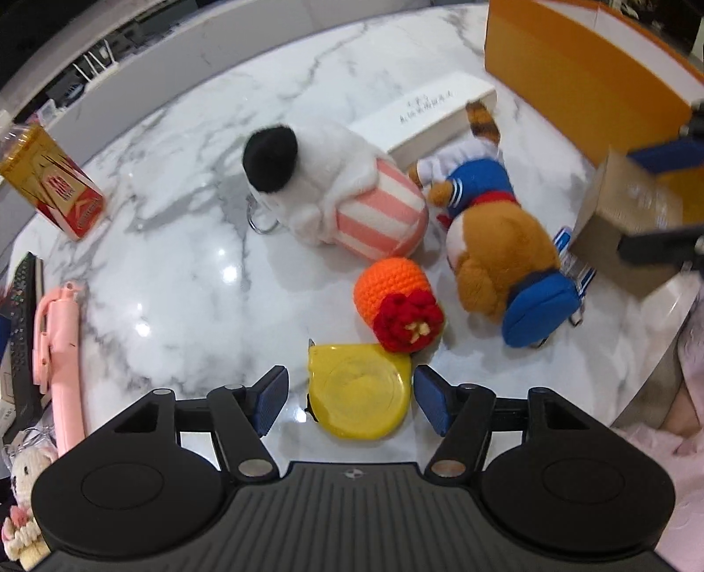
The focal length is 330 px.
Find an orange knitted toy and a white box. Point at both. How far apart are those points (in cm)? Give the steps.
Orange knitted toy: pixel (394, 300), depth: about 13.9 cm
White box: pixel (429, 116), depth: about 21.0 cm
Offset across the image: about 13.9 cm
Depth offset = 21.0 - 13.9 = 7.1 cm
Straight-line distance = sqrt(offset across the image^2 + depth offset^2) = sqrt(13.9^2 + 7.1^2) = 15.6 cm
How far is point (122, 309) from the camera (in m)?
0.21
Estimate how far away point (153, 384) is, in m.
0.18
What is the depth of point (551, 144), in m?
0.22
